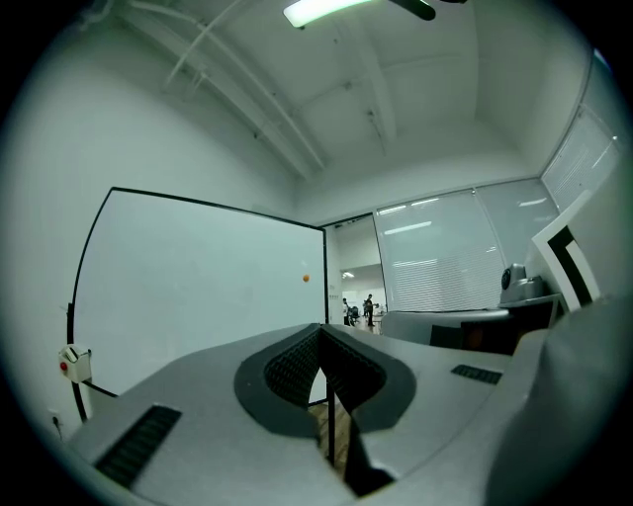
What depth does the camera see the spot at column 336, row 165 at?
about 2.30 meters

Can you tell me which is farther away, the spot at column 292, row 239 or the spot at column 239, row 323?
the spot at column 292, row 239

The spot at column 353, row 256 to the spot at column 239, row 323, how far?
about 3.03 meters

Roughly how far is the spot at column 292, row 239 from the spot at column 319, row 315 in the actual scene?
about 0.39 meters

Distance to the spot at column 353, row 256 exceeds distance to the spot at column 319, row 315 by how much?
about 2.65 meters

What is the depth value of the spot at column 399, row 209?
about 1.61 meters

How far into the scene is the spot at column 417, row 149, counting from the camera?
about 1.68 meters

